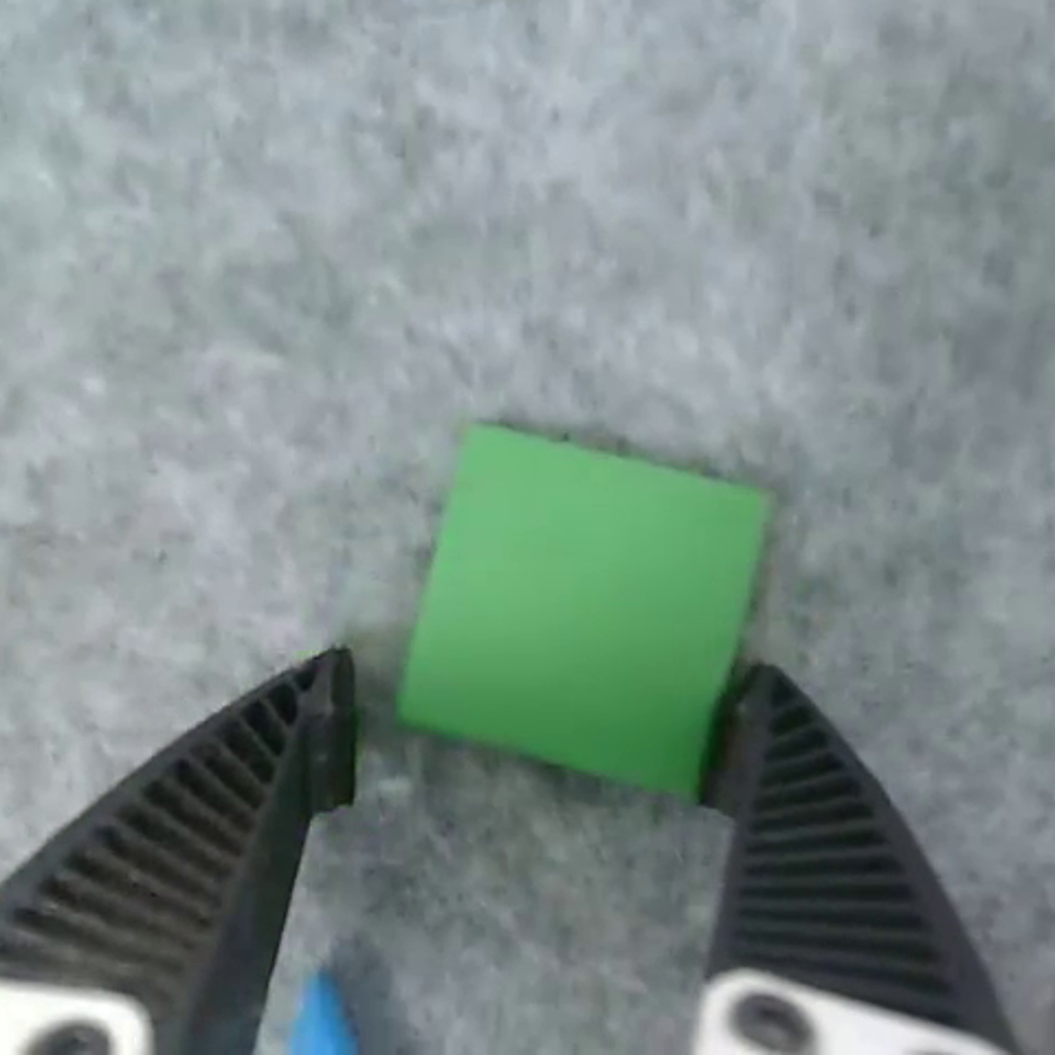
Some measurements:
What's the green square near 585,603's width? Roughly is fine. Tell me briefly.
The width of the green square near 585,603 is 3 cm.
